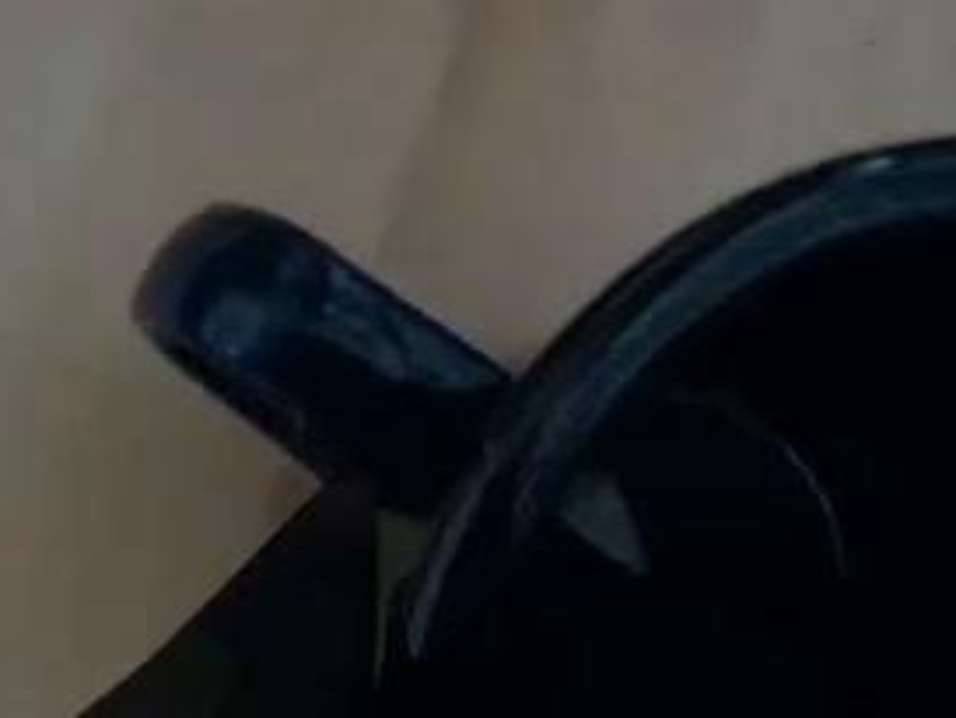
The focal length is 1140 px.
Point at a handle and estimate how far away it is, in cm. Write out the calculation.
Pixel: (313, 348)
Edges: (262, 428), (369, 276)
Apparent size = √((369 - 262)² + (428 - 276)²) = 186 px
Real size ≈ 1.7 cm
Distance = focal length × real size / apparent size = 1140 × 1.7 / 186 = 10.4 cm
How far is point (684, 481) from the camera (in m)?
0.115
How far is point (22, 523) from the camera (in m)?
0.156
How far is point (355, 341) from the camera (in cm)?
10.1
